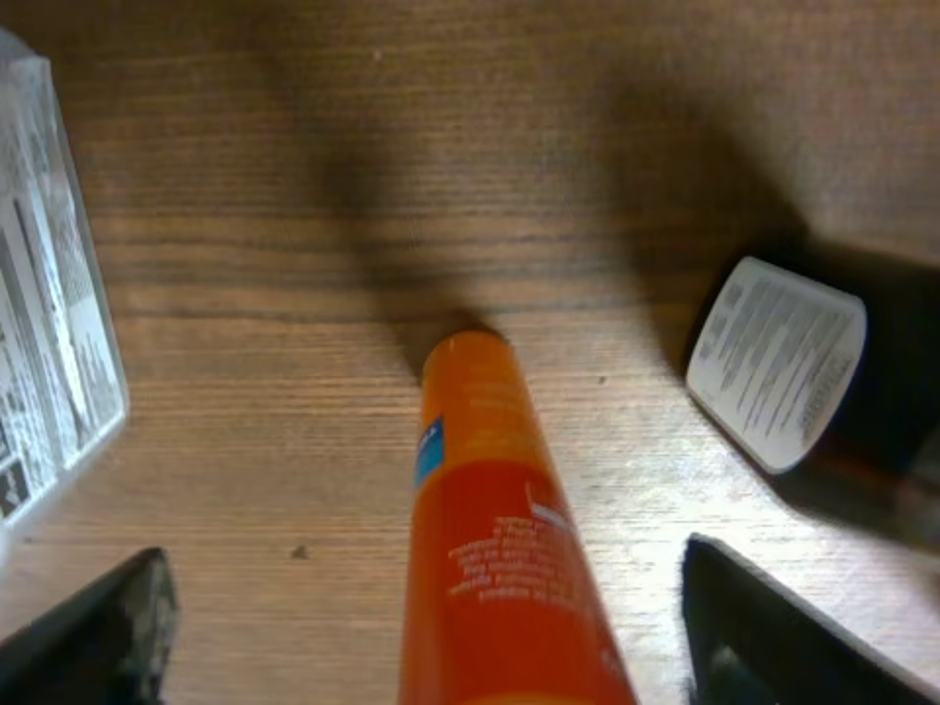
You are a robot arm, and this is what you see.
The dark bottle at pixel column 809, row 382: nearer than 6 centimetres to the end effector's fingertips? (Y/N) N
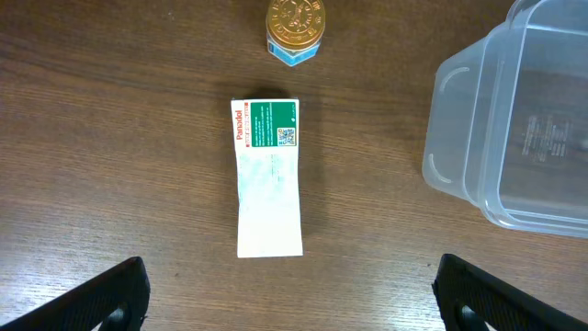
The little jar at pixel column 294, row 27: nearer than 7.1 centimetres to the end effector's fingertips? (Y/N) N
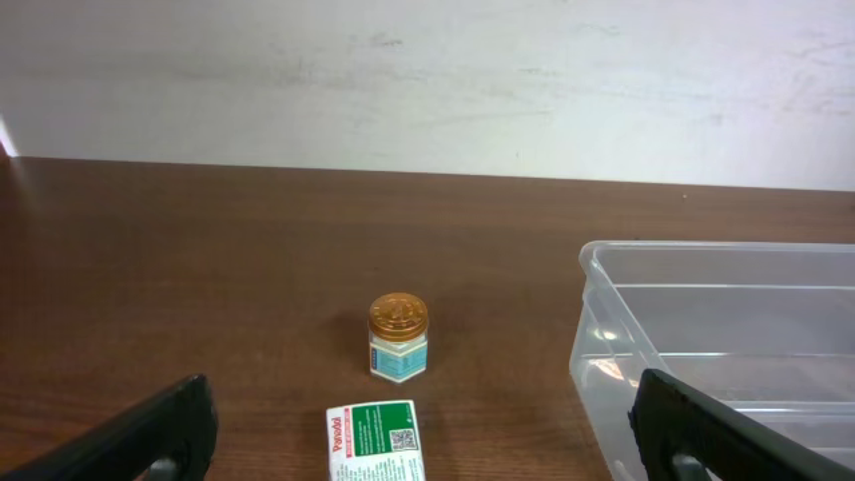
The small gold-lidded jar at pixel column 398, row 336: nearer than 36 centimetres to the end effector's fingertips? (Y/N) Y
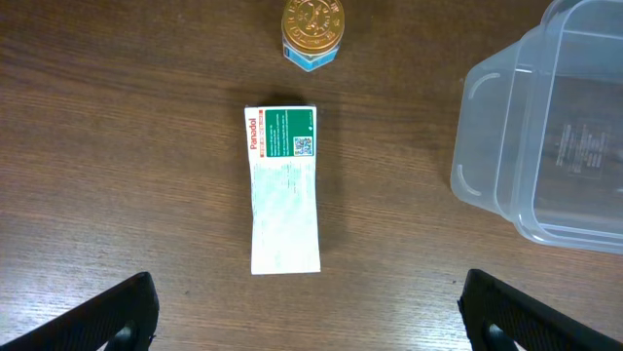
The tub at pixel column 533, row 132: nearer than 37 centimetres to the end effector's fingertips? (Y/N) Y
